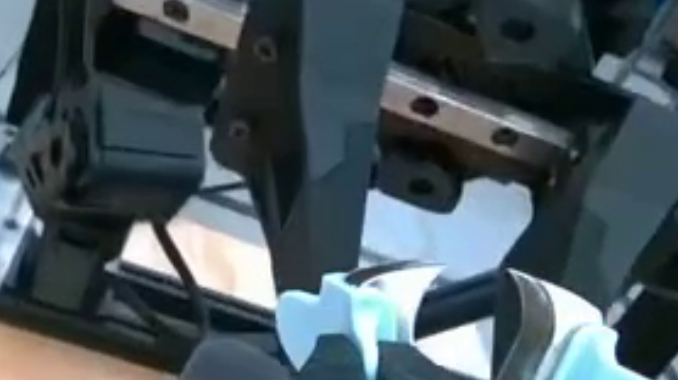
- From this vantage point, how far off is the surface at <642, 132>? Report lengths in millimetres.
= 167
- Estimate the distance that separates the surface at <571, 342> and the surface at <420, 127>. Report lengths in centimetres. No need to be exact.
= 7
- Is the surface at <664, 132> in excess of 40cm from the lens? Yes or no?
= No
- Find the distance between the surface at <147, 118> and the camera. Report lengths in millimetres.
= 429
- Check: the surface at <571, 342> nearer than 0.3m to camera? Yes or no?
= Yes
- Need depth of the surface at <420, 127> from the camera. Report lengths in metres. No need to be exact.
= 0.19
